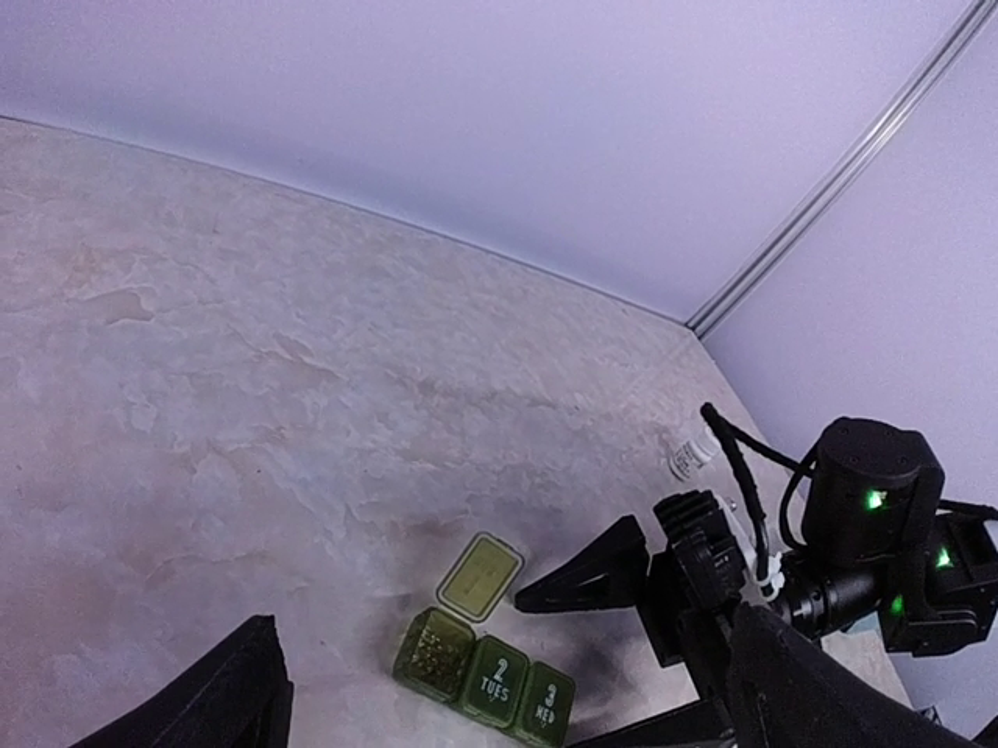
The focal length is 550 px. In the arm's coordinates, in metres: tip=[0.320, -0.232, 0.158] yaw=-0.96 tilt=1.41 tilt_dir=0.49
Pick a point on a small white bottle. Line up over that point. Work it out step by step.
Small white bottle: at (686, 455)
Where the gripper would land: below the picture
Offset right in the picture ≈ 0.292 m
Offset up in the picture ≈ 0.297 m
Picture right, in the arm's axes = (cos(yaw), sin(yaw)) = (cos(-0.96), sin(-0.96)) = (0.574, -0.819)
Picture up, in the arm's axes = (-sin(yaw), cos(yaw)) = (0.819, 0.574)
Move = offset right * picture right + offset up * picture up = 0.292 * (0.574, -0.819) + 0.297 * (0.819, 0.574) = (0.411, -0.069) m
Goal = tip + move = (0.320, -0.232) + (0.411, -0.069) = (0.731, -0.301) m
Distance to move = sqrt(0.411^2 + (-0.069)^2) = 0.417 m
Lined up already (within 0.02 m)? 0.417 >= 0.02, so no
